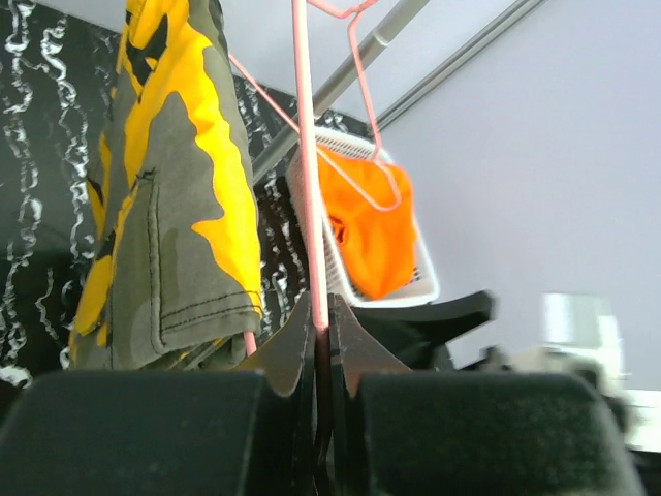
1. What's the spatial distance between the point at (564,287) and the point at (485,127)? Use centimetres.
Around 38.3cm, point to point.
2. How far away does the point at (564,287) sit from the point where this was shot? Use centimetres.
Approximately 78.1cm.
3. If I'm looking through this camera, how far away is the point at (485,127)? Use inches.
The camera is 35.3in from the point at (485,127).
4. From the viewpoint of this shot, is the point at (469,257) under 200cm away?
Yes.
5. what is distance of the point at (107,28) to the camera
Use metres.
Approximately 0.644m.
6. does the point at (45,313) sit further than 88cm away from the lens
No.
